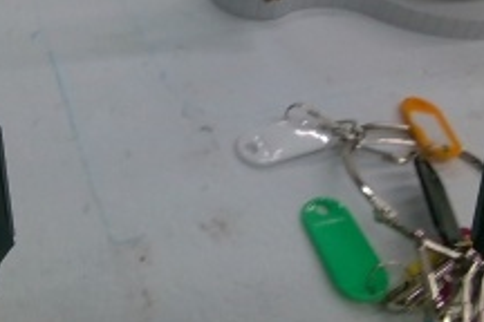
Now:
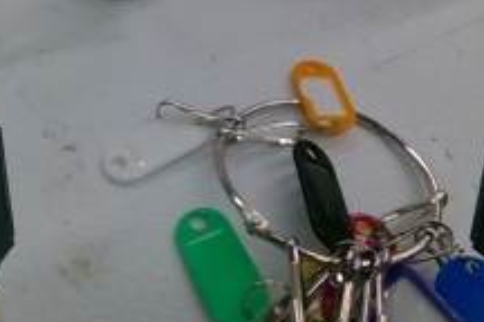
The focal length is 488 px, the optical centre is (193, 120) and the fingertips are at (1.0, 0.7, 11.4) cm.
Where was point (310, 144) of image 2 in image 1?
[426, 162]
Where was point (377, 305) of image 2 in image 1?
out of view
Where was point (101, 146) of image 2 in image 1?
[235, 132]
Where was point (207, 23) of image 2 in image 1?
[324, 51]
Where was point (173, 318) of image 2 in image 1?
[301, 282]
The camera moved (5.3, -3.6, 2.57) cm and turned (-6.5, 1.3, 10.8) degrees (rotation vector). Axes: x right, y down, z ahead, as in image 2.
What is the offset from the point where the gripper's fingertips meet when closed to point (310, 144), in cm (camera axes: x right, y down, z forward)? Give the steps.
Match in image 1: (426, 162)
Lens distortion: small
Without the rotation = (426, 162) rotated by (6.5, -1.3, -10.8) degrees = (412, 64)
Parallax in x = 412 − 310 = 102 px
Pixels from centre = 412 − 193 = 219 px
Depth = (focal length × move right − pixels from centre × move ahead) ÷ parallax = (488 × 5.3 − 219 × 2.57) ÷ 102 = (2586.4 − 562.83) ÷ 102 = 2023.57 ÷ 102 = 19.8 cm
Right of the camera = (x − centre x) × depth ÷ focal length = (310 − 193) × 19.8 ÷ 488 = 4.7 cm
Down from the camera = (y − centre y) × depth ÷ focal length = (144 − 120) × 19.8 ÷ 488 = 1.0 cm
Offset = (right, down, depth) − fingertips = (4.7, 1.0, 19.8) − (1.0, 0.7, 11.4) = (3.7, 0.3, 8.4) cm
Would the fingertips close on that exact spot? no
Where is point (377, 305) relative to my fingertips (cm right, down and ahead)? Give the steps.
Match in image 1: out of view, so can't triangulate
Depth by eye ≈ 15.4 cm
Right of the camera = (x − centre x) × depth ÷ focal length = (377 − 193) × 15.4 ÷ 488 = 5.8 cm
Down from the camera = (y − centre y) × depth ÷ focal length = (305 − 120) × 15.4 ÷ 488 = 5.8 cm
Offset = (right, down, depth) − fingertips = (5.8, 5.8, 15.4) − (1.0, 0.7, 11.4) = (4.8, 5.1, 4.0) cm
Would the fingertips close on that exact spot? no
